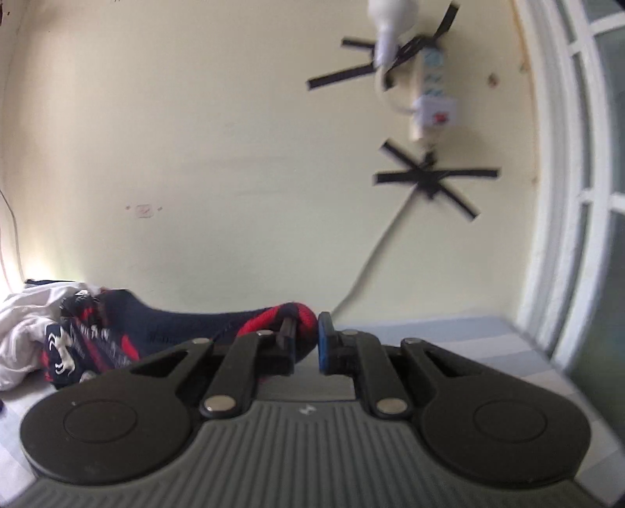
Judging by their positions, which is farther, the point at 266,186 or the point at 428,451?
the point at 266,186

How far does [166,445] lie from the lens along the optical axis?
0.042 metres

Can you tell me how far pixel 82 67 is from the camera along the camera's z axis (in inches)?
18.18

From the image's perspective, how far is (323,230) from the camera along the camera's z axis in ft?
1.762

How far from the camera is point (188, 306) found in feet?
1.983

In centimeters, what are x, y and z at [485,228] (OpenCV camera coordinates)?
(37.5, -5.3, 50.7)

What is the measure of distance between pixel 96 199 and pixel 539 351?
3.141 ft

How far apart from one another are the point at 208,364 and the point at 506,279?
647mm

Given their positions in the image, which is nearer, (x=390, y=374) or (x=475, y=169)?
(x=390, y=374)

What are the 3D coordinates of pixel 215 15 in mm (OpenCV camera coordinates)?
(-173, -487, 428)

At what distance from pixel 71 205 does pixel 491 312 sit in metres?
1.030

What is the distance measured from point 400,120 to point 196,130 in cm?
38.1

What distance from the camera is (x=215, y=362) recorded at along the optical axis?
8.3 cm

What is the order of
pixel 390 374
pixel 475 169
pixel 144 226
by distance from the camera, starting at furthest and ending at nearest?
pixel 144 226
pixel 475 169
pixel 390 374

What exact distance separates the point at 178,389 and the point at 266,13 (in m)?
0.622

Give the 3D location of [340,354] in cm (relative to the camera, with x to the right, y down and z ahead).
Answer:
(1.3, 3.2, 9.0)

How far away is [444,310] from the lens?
0.558 meters

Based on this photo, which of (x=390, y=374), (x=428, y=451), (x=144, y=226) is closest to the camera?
(x=428, y=451)

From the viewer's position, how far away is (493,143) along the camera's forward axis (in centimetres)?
45.6

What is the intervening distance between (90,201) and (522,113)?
3.171 ft

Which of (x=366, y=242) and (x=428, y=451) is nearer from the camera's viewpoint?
(x=428, y=451)

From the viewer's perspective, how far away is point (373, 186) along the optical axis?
1.669 ft

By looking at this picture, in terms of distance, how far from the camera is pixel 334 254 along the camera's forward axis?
1.799 feet
